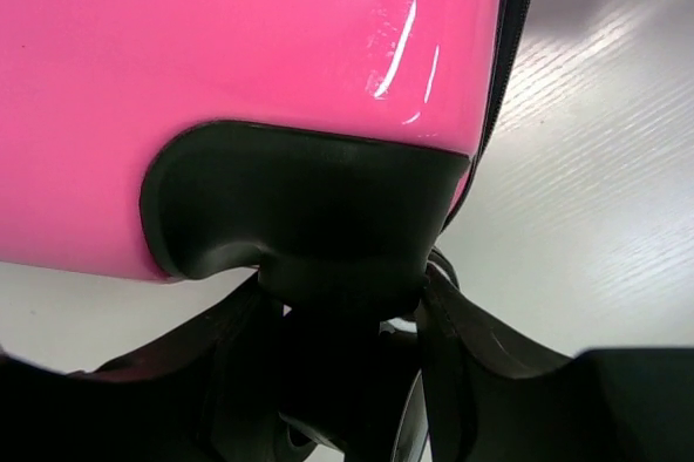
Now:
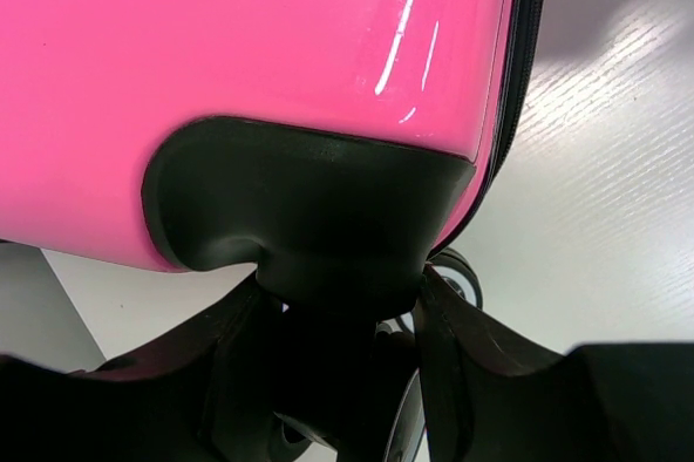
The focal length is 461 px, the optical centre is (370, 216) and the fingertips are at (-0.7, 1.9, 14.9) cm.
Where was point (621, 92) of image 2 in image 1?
[585, 79]
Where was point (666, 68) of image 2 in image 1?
[627, 58]
